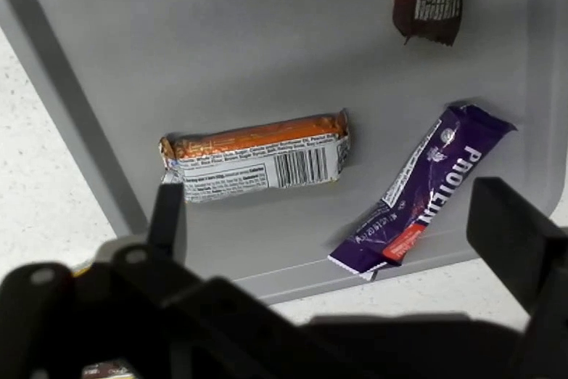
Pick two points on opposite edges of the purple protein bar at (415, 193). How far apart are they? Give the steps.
Physical size ≈ 14.2 cm
Endpoints: (350, 271), (486, 112)
Apparent size = √((486 - 350)² + (271 - 112)²) = 209 px
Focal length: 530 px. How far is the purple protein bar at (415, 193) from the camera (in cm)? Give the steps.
Distance from the camera = focal length × physical size / apparent size = 530 × 14.2 / 209 = 36.0 cm
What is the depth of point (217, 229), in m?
0.390
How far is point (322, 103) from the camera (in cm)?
33.5
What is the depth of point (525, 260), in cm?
12.7
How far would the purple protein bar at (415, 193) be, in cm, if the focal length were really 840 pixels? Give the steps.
Distance from the camera = focal length × physical size / apparent size = 840 × 14.2 / 209 = 57.1 cm
